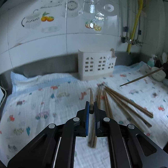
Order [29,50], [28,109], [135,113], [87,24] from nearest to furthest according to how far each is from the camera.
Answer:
[135,113], [28,109], [29,50], [87,24]

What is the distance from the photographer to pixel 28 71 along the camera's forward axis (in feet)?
1.11

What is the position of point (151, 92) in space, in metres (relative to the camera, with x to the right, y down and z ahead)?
(0.336, 0.044, 0.289)

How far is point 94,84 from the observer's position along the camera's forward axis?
0.36m

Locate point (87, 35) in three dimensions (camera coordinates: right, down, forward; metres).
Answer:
(0.016, -0.257, 0.370)

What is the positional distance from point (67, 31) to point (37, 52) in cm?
17.7

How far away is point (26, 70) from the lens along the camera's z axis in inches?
12.96

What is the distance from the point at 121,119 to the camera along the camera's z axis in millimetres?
206

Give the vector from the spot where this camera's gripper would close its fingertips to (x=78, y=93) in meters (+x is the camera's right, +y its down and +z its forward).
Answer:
(-0.035, 0.002, 0.180)

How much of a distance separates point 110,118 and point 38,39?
413 mm

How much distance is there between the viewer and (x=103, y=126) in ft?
0.24

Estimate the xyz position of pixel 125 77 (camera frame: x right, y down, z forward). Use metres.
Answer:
(0.234, -0.038, 0.408)

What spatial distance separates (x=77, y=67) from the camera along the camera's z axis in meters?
0.43

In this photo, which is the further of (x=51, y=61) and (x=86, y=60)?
(x=51, y=61)

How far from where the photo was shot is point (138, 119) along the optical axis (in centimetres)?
19.2

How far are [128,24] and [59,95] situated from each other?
56.9 centimetres

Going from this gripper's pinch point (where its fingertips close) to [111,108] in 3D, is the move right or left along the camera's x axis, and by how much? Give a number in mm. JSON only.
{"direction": "right", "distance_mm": 75}

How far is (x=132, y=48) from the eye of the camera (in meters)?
0.52

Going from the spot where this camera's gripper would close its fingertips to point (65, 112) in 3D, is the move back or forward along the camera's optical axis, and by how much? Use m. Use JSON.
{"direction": "forward", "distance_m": 0.106}

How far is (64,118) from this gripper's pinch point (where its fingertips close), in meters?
0.13

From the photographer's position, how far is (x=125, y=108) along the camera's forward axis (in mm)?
238

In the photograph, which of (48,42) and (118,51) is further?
(118,51)

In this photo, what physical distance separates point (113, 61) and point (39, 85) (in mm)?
391

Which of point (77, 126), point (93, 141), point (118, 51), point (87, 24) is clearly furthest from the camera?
point (118, 51)

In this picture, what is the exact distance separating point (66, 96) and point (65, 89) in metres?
0.04

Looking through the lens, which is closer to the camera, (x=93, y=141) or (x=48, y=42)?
(x=93, y=141)

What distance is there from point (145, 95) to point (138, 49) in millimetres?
480
